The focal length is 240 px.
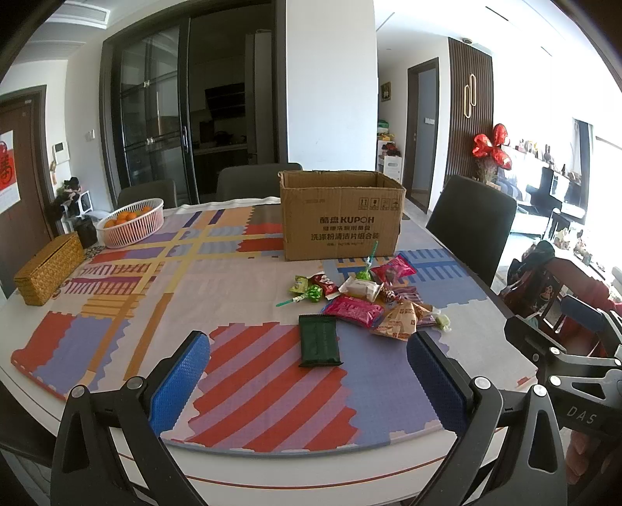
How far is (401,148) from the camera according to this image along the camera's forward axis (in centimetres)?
331.4

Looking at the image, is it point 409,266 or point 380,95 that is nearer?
point 409,266

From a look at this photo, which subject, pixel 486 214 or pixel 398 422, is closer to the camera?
pixel 398 422

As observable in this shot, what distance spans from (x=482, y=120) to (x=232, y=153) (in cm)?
338.1

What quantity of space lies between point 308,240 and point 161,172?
1.78 meters

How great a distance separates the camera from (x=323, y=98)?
49.93 inches

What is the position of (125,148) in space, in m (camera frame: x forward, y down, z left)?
(1.385, -0.976, 1.530)

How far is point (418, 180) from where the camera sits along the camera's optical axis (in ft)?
11.15

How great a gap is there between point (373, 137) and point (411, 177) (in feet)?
7.92

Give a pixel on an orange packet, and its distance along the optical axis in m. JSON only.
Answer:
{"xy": [399, 322], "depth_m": 0.292}

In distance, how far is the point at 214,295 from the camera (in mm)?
389

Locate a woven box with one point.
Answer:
(49, 269)

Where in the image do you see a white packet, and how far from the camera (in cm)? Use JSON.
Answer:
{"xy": [360, 287], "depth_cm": 36.7}

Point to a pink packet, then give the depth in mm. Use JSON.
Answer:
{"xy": [353, 310], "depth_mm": 335}

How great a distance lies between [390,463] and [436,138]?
10.165ft

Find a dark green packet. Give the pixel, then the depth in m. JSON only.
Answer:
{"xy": [319, 340], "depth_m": 0.301}

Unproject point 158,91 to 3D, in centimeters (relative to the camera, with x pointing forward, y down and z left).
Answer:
(119.3, -132.7, 114.6)

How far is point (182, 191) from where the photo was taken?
167.3 cm

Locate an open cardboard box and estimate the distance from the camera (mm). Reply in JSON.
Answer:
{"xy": [340, 213], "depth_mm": 424}

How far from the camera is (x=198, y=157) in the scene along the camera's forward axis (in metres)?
3.11

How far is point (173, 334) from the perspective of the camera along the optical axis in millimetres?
310

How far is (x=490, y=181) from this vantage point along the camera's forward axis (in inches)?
83.58
